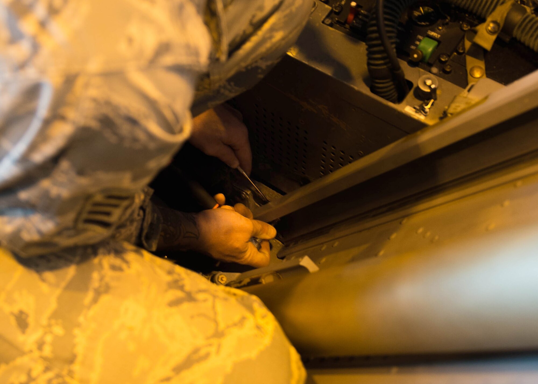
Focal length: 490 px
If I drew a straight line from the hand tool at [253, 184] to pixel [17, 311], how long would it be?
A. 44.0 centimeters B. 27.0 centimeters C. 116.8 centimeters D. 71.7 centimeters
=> A
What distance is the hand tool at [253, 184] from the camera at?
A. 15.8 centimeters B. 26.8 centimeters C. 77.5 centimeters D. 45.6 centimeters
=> C
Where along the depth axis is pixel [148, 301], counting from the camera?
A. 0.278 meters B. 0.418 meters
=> B
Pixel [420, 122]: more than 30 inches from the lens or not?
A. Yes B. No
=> B
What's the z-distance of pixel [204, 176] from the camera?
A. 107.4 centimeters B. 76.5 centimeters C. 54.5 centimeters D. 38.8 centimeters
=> B
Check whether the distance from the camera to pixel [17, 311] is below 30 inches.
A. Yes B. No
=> A
